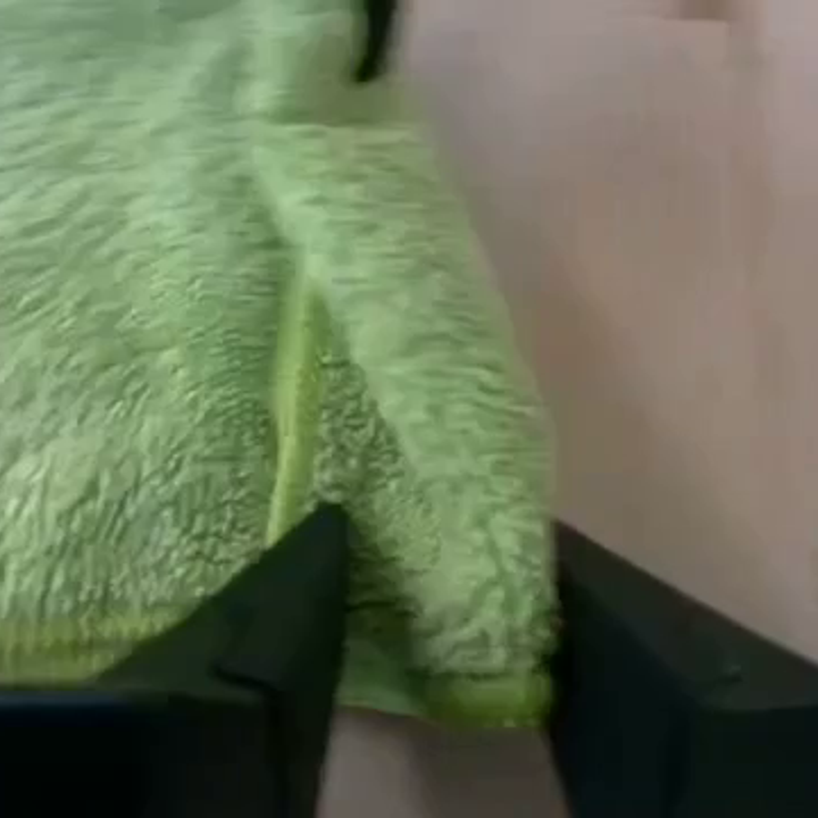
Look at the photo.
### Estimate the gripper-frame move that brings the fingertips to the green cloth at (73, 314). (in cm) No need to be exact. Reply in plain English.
6 centimeters left, 3 centimeters up and 3 centimeters forward from the fingertips.

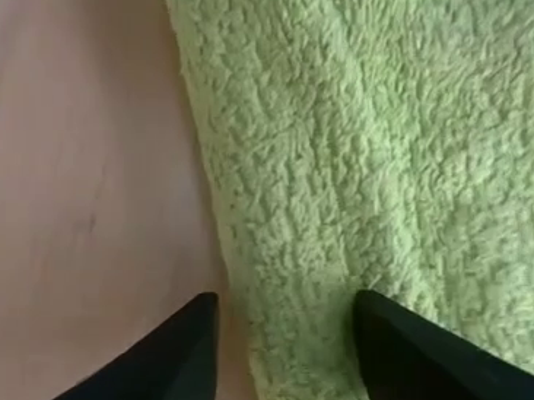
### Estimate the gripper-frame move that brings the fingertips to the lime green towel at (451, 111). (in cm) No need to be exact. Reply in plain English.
5 centimeters right, 4 centimeters up and 4 centimeters forward from the fingertips.

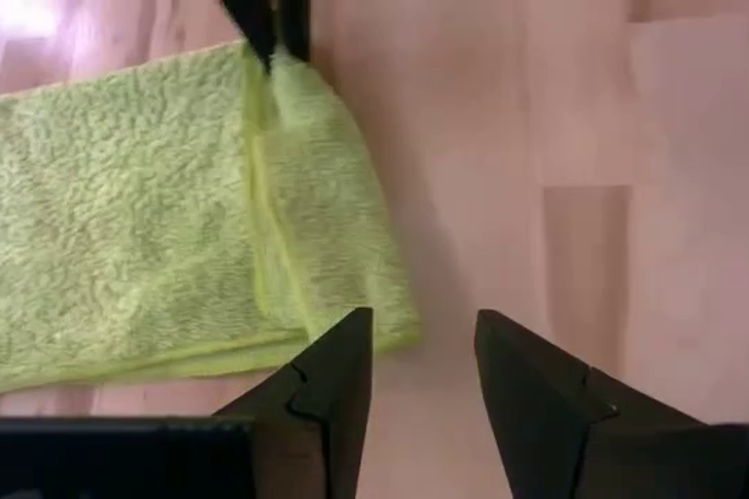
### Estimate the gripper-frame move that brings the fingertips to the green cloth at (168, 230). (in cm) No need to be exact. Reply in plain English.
10 centimeters left, 0 centimeters up and 8 centimeters forward from the fingertips.

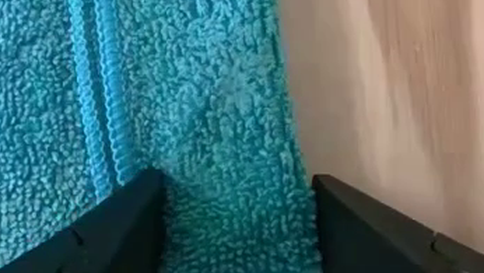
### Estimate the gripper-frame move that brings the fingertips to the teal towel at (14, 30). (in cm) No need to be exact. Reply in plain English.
6 centimeters left, 4 centimeters up and 1 centimeter forward from the fingertips.

